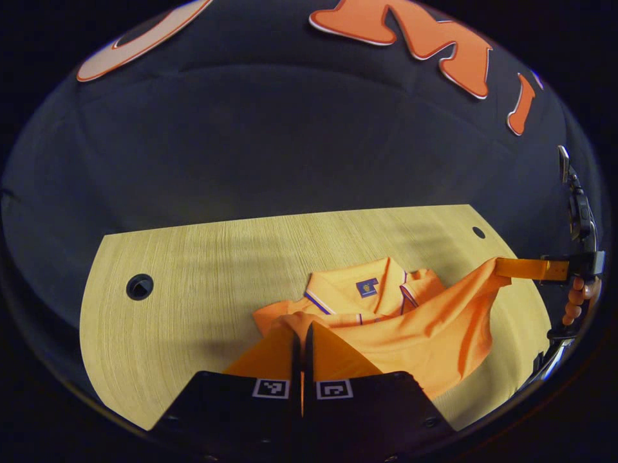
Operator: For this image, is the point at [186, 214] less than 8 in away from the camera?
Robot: no
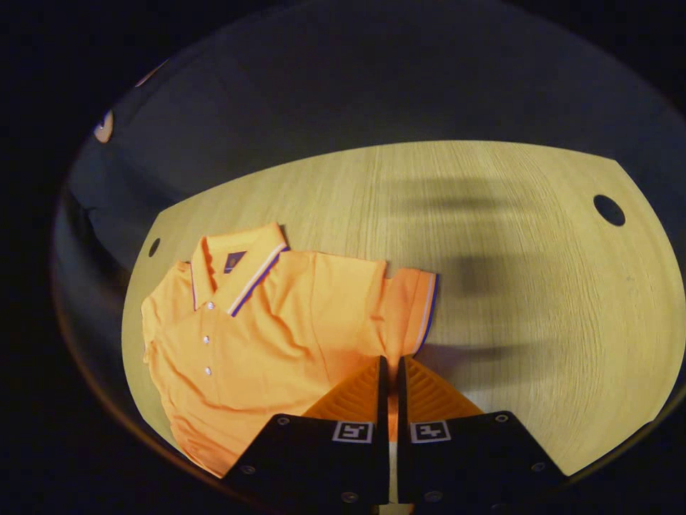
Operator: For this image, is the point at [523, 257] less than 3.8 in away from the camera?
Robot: no
